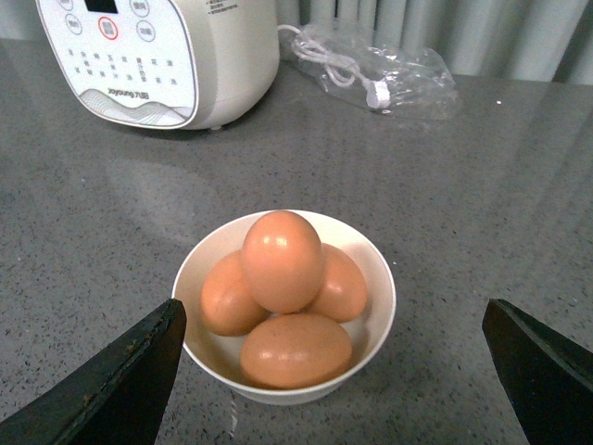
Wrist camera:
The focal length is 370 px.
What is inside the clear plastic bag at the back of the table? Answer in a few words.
A white cord
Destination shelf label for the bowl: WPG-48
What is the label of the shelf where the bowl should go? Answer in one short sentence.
The bowl should go to the shelf labelled WPG-48.
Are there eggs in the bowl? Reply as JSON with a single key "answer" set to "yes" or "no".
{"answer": "yes"}
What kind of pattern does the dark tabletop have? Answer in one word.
Speckled
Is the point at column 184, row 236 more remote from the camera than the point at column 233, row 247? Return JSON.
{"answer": true}
